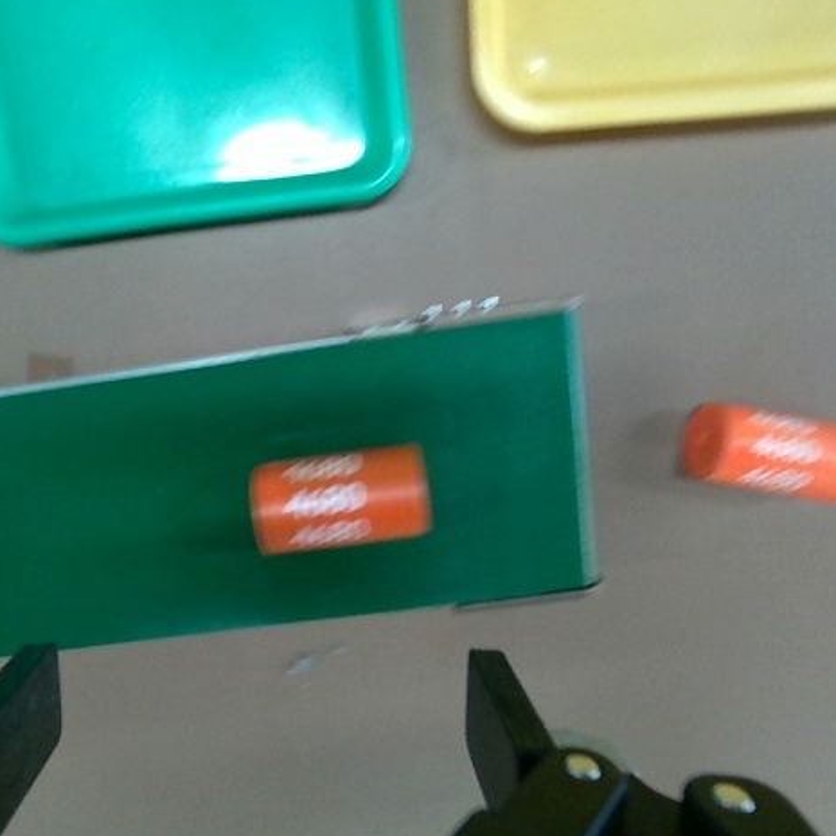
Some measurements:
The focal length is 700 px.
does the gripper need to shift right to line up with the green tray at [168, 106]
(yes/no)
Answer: No
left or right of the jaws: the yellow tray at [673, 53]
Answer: Right
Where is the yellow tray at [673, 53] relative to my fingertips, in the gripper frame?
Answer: 8 inches right, 9 inches up and 10 inches forward
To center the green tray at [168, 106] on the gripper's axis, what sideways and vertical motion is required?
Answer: 3 inches left and 8 inches up
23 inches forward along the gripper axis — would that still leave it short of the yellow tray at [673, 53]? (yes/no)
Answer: No
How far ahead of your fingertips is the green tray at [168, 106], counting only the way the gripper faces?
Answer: 10 inches
